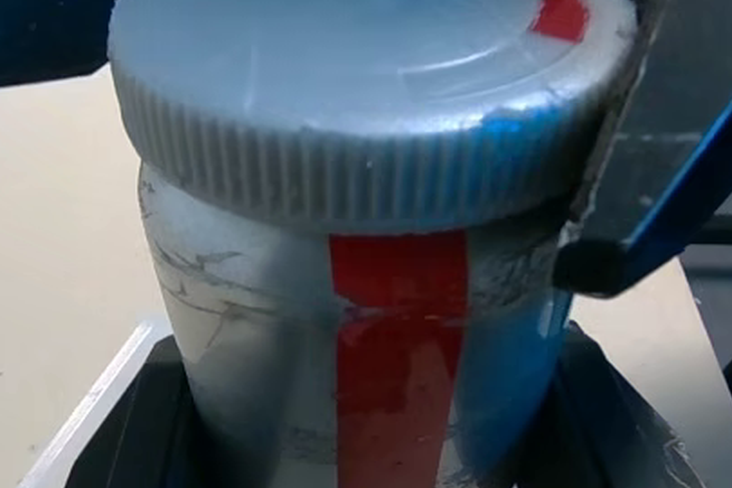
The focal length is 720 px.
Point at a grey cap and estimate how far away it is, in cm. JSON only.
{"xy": [342, 71], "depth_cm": 6.6}
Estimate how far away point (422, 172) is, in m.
0.062
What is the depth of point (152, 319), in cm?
29.9
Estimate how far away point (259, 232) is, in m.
0.072
